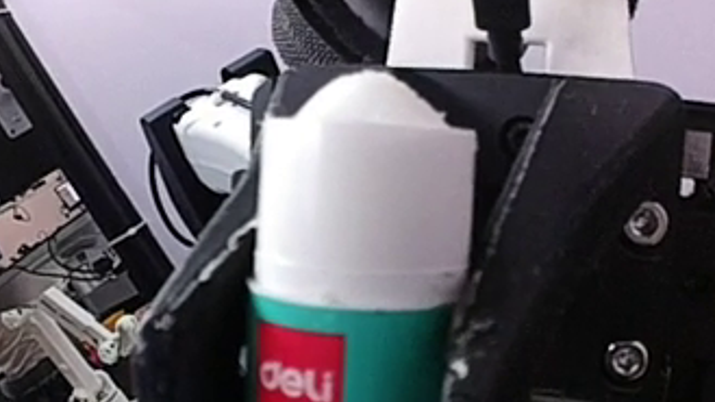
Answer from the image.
What would you say the width of the small white cap near [368, 170] is? A rough figure will do.
About 2 cm
depth from camera for the glue stick near [364, 214]
A rough figure will do.
About 6 cm
The small white cap near [368, 170] — depth? A rough figure will do.
About 6 cm
